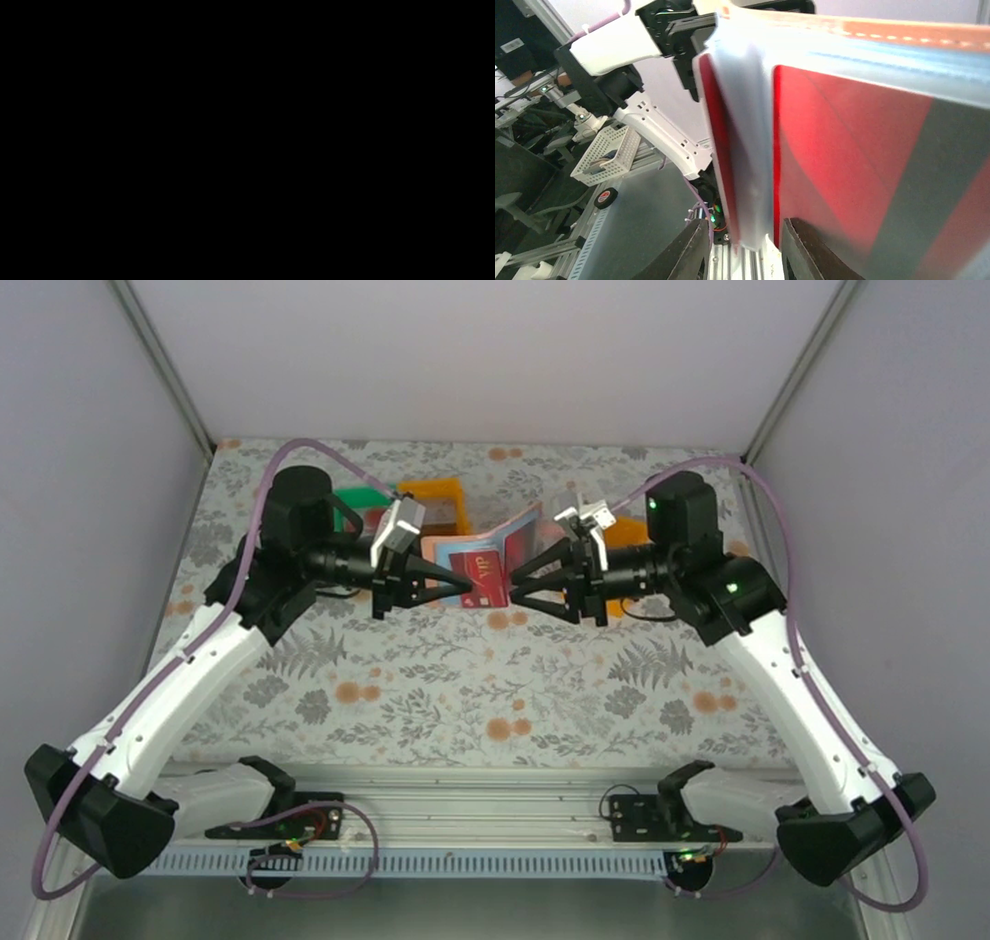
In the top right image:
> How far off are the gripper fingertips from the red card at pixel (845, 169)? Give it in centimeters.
4.3 cm
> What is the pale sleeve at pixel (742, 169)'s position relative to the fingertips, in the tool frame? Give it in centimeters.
left: 0.3 cm, up: 1.7 cm, forward: 1.8 cm
